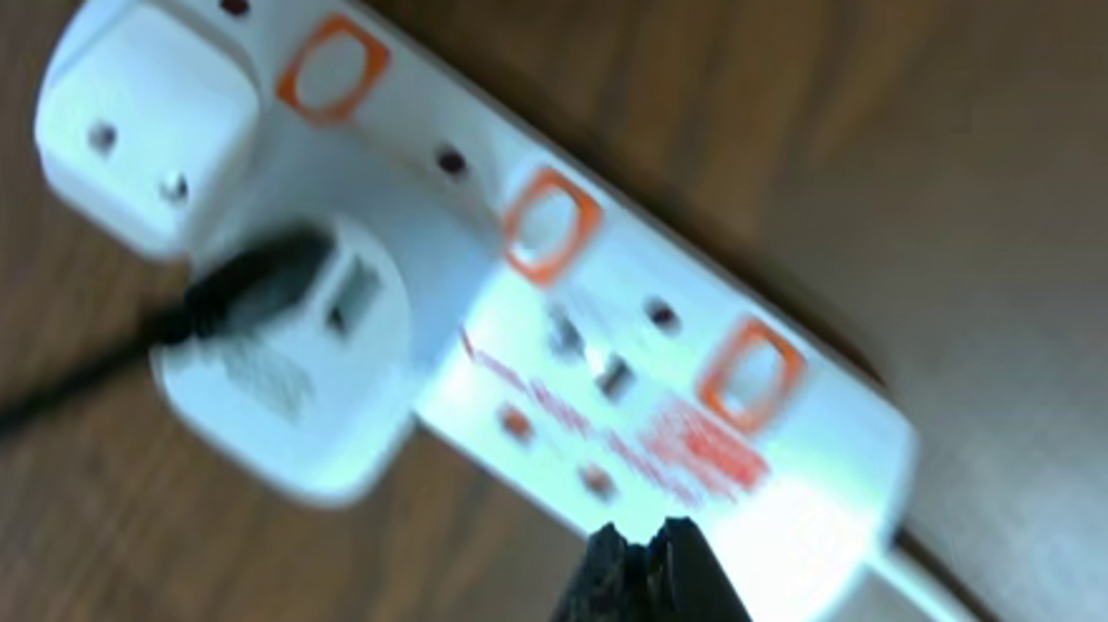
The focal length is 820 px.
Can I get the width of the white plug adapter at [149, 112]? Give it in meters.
The true width of the white plug adapter at [149, 112] is 0.041 m.
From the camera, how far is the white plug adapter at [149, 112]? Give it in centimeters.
The depth of the white plug adapter at [149, 112] is 16.6 cm.
